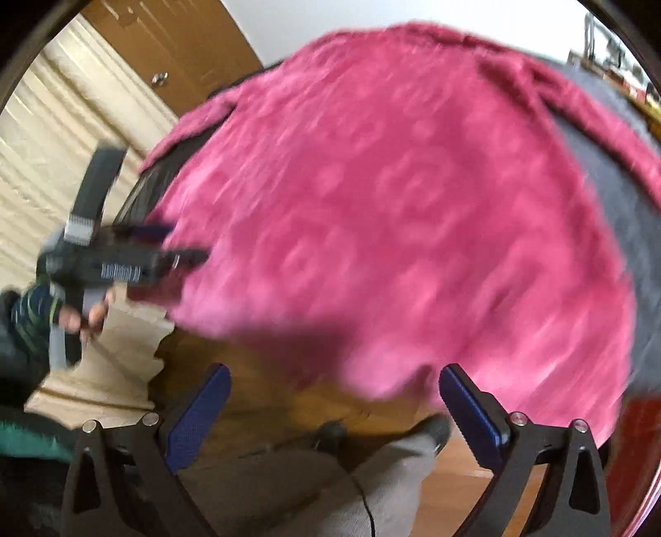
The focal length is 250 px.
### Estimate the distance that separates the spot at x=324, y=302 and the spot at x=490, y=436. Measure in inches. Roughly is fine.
5

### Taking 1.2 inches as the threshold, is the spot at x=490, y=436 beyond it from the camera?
Yes

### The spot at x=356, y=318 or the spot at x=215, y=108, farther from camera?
spot at x=215, y=108

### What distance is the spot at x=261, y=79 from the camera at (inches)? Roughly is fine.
15

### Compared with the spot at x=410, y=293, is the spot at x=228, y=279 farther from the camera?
Yes

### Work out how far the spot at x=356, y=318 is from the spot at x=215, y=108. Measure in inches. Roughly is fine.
20

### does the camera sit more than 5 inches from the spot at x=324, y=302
Yes

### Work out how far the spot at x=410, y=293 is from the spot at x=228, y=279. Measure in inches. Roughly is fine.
5

